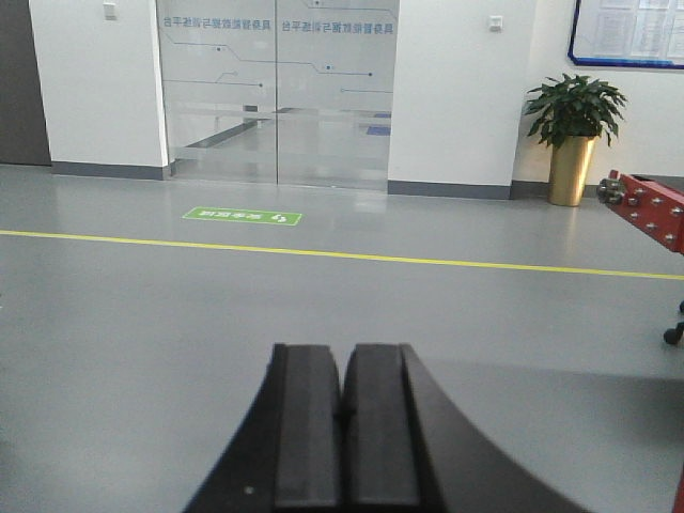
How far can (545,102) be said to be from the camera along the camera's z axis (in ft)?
12.413

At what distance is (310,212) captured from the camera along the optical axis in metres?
3.564

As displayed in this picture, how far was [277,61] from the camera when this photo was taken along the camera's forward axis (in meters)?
4.027

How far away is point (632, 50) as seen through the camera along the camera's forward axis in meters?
3.892

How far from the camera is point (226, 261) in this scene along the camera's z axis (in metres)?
2.697

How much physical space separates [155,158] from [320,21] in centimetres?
169.2

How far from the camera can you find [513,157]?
13.139 feet

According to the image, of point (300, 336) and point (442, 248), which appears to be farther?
point (442, 248)

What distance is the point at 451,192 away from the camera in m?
4.142

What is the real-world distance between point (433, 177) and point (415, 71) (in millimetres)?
810

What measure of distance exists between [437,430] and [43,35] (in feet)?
15.960

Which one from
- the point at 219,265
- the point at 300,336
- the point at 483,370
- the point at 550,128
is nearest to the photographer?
the point at 483,370

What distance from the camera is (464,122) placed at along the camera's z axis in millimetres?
3962

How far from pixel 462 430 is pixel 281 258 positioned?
2690 millimetres

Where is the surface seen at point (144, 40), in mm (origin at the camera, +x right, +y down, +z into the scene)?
(-1498, -1521, 3999)

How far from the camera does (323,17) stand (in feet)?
12.770

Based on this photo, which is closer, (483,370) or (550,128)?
(483,370)

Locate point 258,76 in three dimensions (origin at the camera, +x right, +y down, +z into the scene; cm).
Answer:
(-65.7, -127.4, 407.6)

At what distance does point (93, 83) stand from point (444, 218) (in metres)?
2.903

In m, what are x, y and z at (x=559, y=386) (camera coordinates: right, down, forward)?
(0.713, 0.480, 1.753)

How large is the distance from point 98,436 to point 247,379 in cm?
45.4

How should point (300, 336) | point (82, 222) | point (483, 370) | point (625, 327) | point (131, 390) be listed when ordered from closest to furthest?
point (131, 390)
point (483, 370)
point (300, 336)
point (625, 327)
point (82, 222)

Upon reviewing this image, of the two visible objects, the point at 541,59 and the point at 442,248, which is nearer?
the point at 442,248
